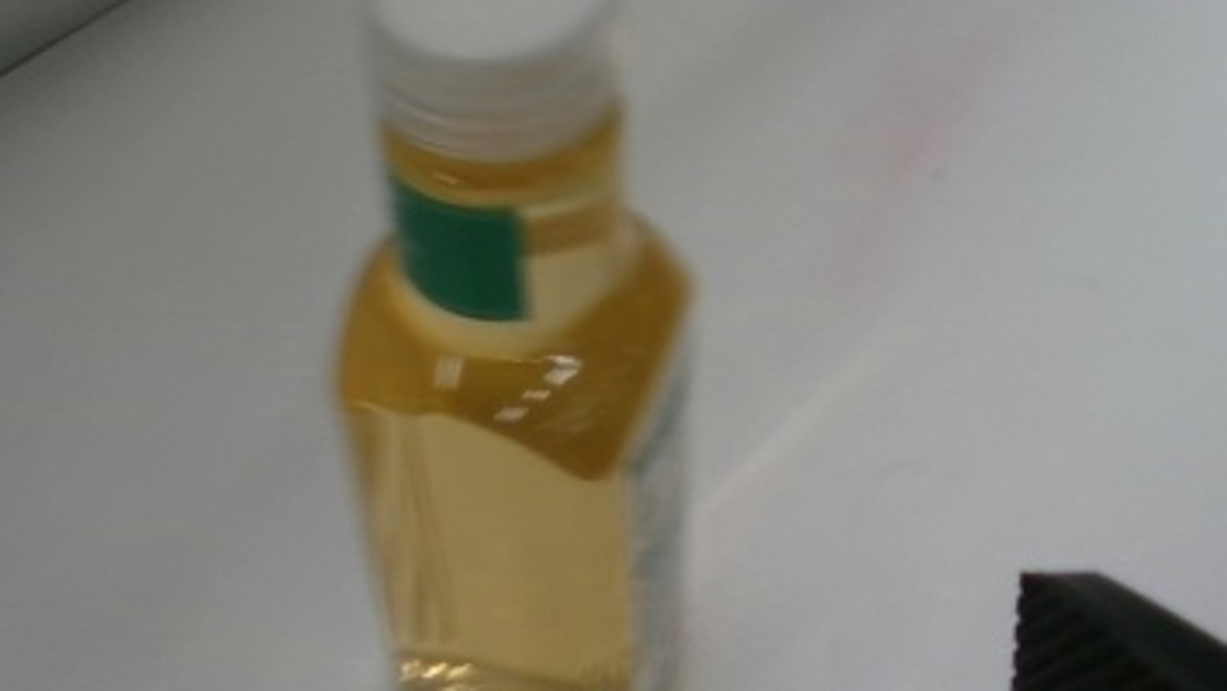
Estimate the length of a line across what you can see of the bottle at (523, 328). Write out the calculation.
Actual size ≈ 5.7 cm
Opposite edges: (343, 328), (682, 328)
Size in the image = 682 − 343 = 339 px
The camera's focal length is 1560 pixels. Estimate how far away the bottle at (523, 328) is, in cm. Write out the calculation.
Distance = focal length × actual size ÷ size in the image = 1560 × 5.7 ÷ 339 = 26.2 cm
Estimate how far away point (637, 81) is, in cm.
47.3
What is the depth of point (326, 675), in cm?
36.4
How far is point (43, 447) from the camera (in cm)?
42.0
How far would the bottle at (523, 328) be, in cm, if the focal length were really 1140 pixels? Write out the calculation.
Distance = focal length × actual size ÷ size in the image = 1140 × 5.7 ÷ 339 = 19.2 cm
